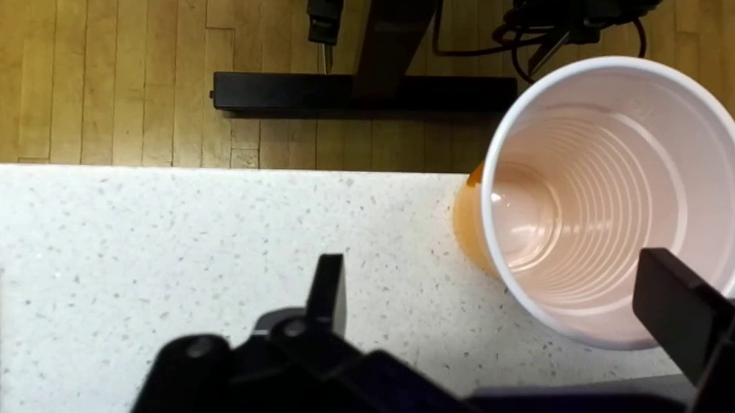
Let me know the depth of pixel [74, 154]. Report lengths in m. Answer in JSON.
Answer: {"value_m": 1.123}
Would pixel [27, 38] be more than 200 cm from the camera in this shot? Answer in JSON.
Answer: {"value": false}
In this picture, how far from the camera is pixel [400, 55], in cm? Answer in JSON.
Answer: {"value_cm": 79.6}
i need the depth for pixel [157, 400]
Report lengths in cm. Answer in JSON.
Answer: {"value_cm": 9.4}
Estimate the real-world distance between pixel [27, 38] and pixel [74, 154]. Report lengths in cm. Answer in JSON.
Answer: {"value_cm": 25.4}
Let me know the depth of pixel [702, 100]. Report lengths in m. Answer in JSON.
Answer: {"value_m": 0.173}
